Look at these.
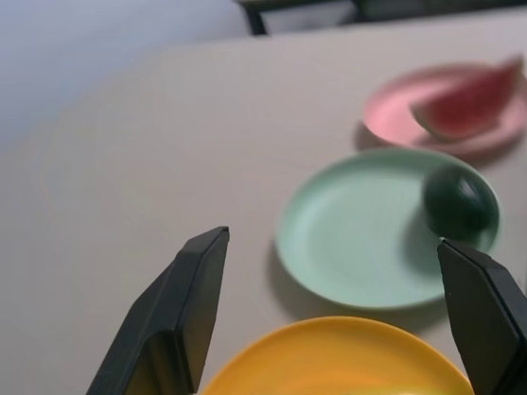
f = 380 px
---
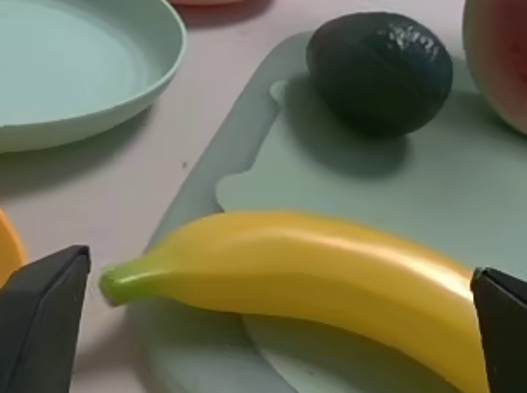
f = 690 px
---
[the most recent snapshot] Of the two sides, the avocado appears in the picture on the right.
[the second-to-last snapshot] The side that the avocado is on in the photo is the right.
